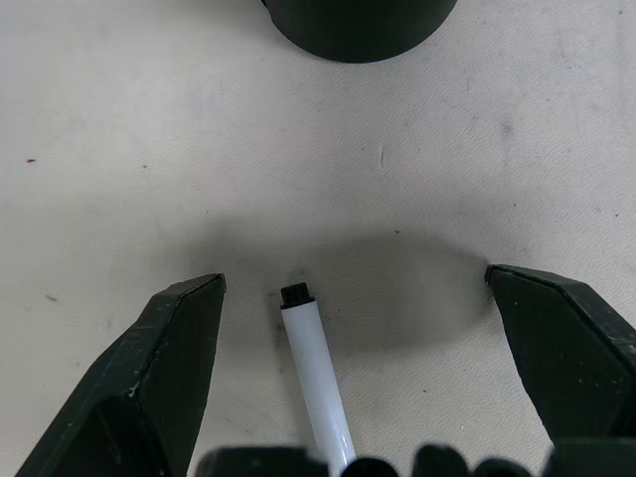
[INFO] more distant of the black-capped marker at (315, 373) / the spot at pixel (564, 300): the black-capped marker at (315, 373)
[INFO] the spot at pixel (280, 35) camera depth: 4.5 inches
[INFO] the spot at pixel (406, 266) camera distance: 4.2 inches
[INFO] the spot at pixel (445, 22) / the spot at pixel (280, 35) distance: 1.9 inches
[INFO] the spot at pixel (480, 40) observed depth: 4.4 inches
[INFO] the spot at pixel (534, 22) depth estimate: 4.4 inches
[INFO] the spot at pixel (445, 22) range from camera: 4.4 inches
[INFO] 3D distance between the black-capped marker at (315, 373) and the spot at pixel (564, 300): 2.5 inches
